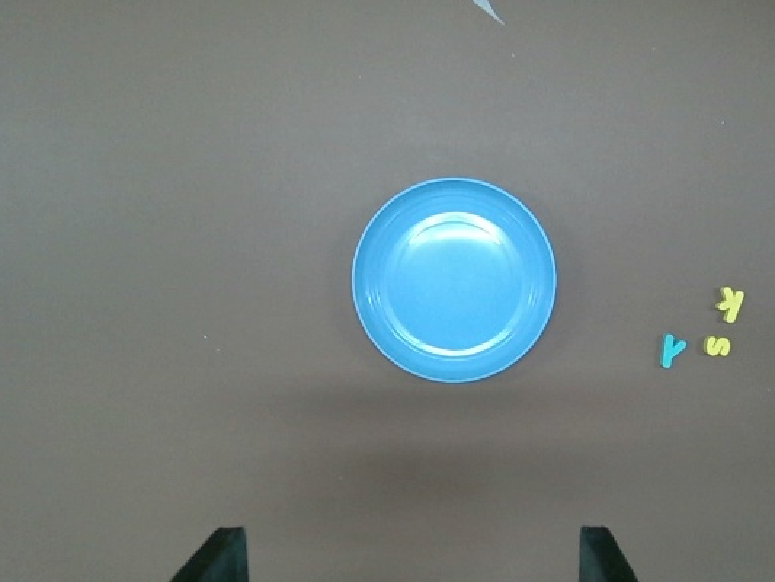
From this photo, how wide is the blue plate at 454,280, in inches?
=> Probably around 7.9 in.
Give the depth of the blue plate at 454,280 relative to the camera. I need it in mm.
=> About 561 mm.
